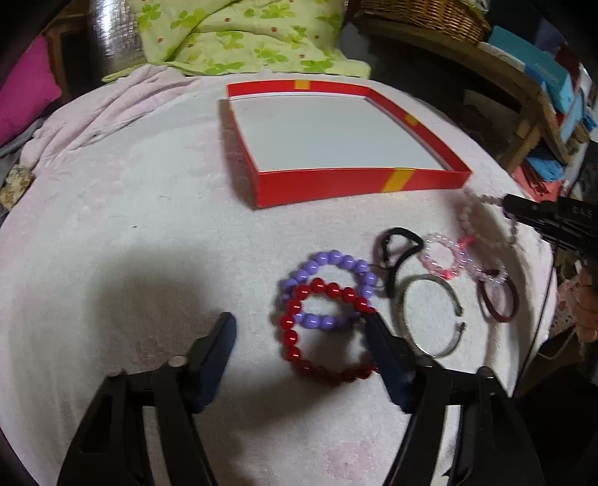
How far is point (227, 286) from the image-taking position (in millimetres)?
139

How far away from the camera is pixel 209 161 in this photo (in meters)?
0.205

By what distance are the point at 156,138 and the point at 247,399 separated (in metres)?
0.303

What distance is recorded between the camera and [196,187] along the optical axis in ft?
0.605

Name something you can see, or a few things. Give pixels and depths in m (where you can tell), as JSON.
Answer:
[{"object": "red box", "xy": [359, 185], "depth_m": 0.178}, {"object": "pink blanket", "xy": [112, 232], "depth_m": 0.150}, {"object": "pink bracelet", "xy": [447, 258]}, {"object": "purple bracelet", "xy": [327, 322]}]

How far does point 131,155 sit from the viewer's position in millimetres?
206

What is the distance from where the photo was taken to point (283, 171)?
14.4 centimetres

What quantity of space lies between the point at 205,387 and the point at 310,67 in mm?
695

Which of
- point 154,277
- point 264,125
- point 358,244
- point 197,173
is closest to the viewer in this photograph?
point 154,277

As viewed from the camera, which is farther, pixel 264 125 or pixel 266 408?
pixel 264 125

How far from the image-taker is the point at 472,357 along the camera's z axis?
12.6 cm

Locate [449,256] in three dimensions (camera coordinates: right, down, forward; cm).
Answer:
(13.0, -0.1, 16.8)

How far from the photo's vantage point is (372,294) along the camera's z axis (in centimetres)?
13.8

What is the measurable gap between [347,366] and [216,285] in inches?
3.69

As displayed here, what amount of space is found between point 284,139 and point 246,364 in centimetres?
21.3

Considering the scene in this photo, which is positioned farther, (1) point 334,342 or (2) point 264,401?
(1) point 334,342

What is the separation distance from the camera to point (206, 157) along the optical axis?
0.681 ft

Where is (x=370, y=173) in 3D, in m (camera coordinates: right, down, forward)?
(0.057, -0.066, 0.168)
